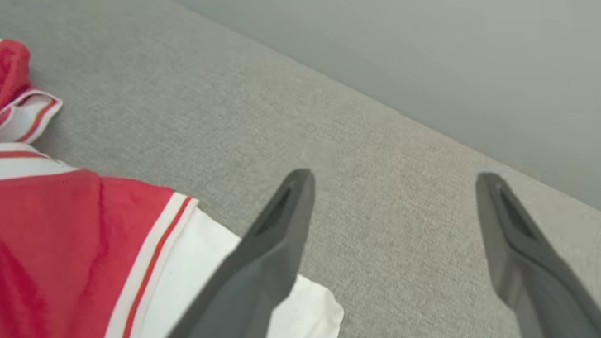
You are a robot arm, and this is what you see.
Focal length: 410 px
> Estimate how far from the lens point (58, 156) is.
11.9 inches
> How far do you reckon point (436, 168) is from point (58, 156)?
10.9 inches
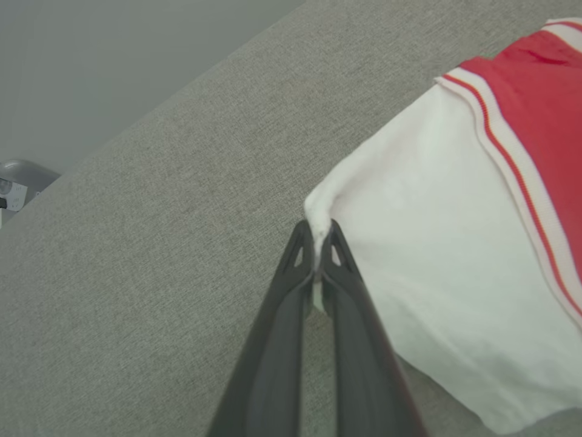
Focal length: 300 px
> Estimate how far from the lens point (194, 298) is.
6.7 inches
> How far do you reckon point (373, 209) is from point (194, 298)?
4.4 inches
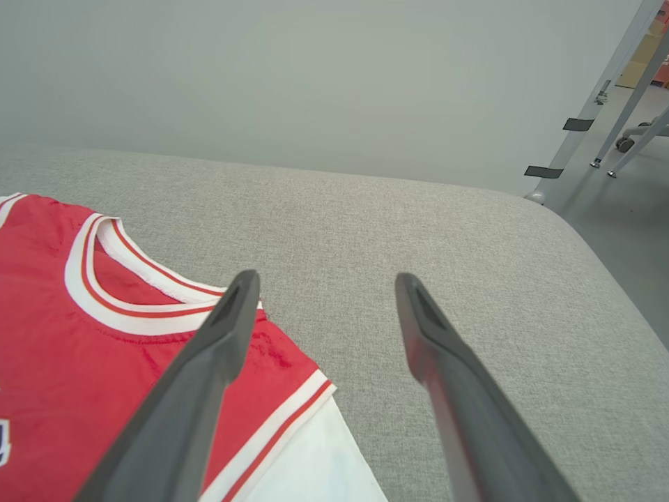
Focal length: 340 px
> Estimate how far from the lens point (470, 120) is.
23.0 inches
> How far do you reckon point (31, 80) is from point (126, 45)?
8.2 inches
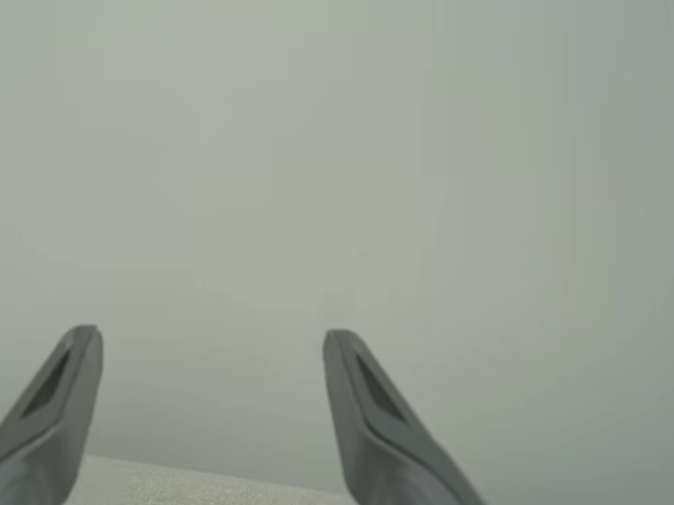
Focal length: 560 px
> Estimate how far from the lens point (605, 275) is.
21.1 inches
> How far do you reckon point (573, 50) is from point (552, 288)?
7.6 inches
